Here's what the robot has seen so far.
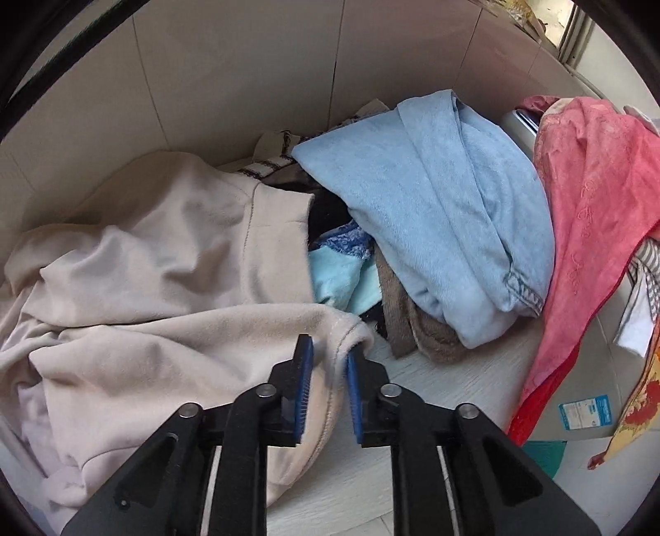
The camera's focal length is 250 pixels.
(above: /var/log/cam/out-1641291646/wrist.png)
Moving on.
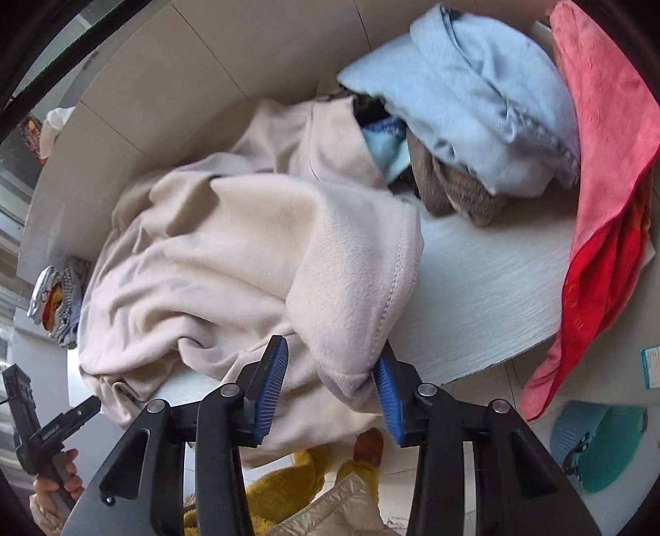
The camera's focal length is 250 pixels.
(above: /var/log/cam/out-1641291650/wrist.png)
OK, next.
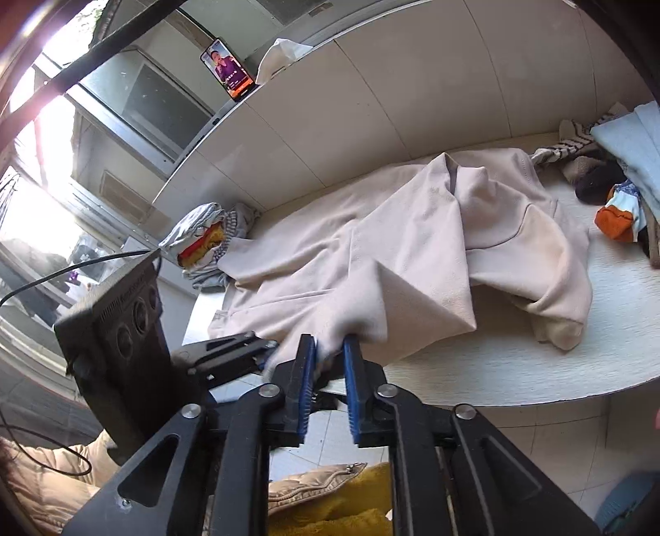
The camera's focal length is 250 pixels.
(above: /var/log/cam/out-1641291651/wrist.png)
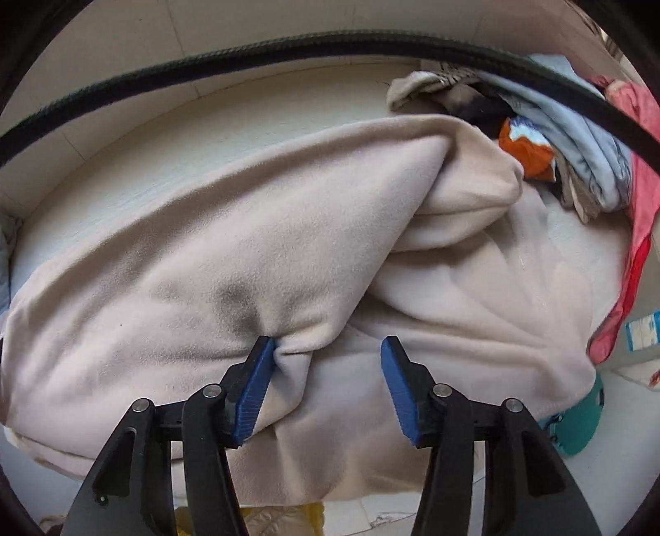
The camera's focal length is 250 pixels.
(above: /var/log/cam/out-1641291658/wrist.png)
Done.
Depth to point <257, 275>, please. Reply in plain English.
In this image, the depth of point <257, 275> is roughly 10.9 cm.
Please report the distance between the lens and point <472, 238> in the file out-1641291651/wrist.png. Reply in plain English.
The camera is separated from point <472, 238> in the file out-1641291651/wrist.png by 25.5 cm.
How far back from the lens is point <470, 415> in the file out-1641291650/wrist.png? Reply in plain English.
The depth of point <470, 415> in the file out-1641291650/wrist.png is 6.5 cm.
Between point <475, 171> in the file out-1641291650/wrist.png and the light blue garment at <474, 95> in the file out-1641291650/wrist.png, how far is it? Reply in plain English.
A string stretched from the light blue garment at <474, 95> in the file out-1641291650/wrist.png to point <475, 171> in the file out-1641291650/wrist.png would measure 5.5 cm.
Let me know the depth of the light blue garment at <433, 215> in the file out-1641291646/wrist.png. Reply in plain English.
The image puts the light blue garment at <433, 215> in the file out-1641291646/wrist.png at a depth of 15.1 cm.
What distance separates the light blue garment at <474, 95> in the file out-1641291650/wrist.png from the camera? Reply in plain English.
The z-distance from the camera to the light blue garment at <474, 95> in the file out-1641291650/wrist.png is 11.5 cm.
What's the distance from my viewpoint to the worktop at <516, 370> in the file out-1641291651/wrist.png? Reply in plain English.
The depth at the worktop at <516, 370> in the file out-1641291651/wrist.png is 20.4 cm.
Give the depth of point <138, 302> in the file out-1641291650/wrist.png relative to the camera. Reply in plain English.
In camera coordinates, point <138, 302> in the file out-1641291650/wrist.png has a depth of 22.5 cm.
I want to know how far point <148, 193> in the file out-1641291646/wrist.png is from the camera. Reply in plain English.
Point <148, 193> in the file out-1641291646/wrist.png sits 19.2 cm from the camera.
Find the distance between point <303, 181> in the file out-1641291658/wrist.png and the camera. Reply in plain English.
Relative to the camera, point <303, 181> in the file out-1641291658/wrist.png sits at a depth of 12.0 cm.
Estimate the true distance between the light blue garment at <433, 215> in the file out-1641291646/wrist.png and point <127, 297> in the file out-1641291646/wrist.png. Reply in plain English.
distance from the light blue garment at <433, 215> in the file out-1641291646/wrist.png to point <127, 297> in the file out-1641291646/wrist.png is roughly 23.1 cm
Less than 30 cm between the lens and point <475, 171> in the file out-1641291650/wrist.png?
yes
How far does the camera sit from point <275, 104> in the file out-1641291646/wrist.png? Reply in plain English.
Measured from the camera, point <275, 104> in the file out-1641291646/wrist.png is 21.7 cm away.
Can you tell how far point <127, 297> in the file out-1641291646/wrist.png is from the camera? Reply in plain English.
Point <127, 297> in the file out-1641291646/wrist.png is at a depth of 15.1 cm.
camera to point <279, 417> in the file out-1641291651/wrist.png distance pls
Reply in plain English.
The distance between the lens and point <279, 417> in the file out-1641291651/wrist.png is 6.8 cm.
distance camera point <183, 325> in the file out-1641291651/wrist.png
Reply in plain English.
From the look of it, point <183, 325> in the file out-1641291651/wrist.png is 160.2 cm from the camera.
